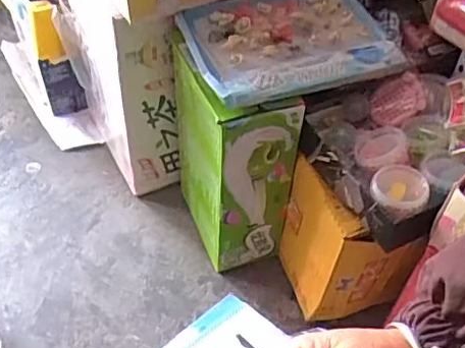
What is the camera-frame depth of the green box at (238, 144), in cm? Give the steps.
Edges: (173, 38), (226, 270)
Actual span parallel to the image plane ≈ 37.4 cm
Apparent span = √((226 - 173)² + (270 - 38)²) = 238 px
Focal length ≈ 580 px
Depth = focal length × actual span / apparent span = 580 × 37.4 / 238 = 91.1 cm
